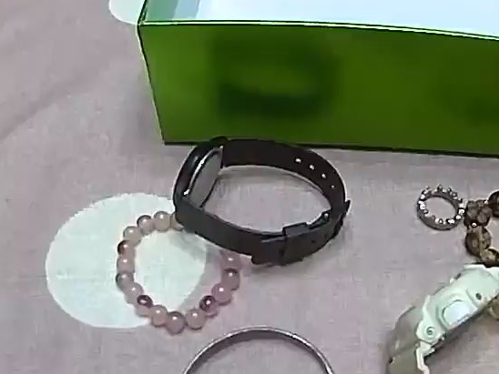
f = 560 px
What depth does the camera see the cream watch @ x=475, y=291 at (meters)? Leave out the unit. 0.180
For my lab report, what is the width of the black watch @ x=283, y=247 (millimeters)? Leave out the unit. 69
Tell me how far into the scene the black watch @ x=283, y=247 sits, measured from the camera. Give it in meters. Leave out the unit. 0.222
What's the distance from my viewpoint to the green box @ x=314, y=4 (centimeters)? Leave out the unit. 33.9
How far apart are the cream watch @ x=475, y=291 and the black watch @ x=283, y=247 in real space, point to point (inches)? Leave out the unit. 3.1
